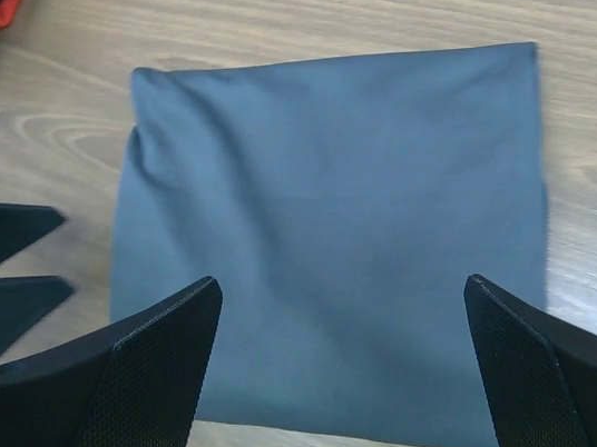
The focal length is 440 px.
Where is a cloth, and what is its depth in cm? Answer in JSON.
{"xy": [340, 189], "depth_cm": 26.9}
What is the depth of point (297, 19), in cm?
29.4
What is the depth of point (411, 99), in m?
0.265
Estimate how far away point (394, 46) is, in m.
0.274
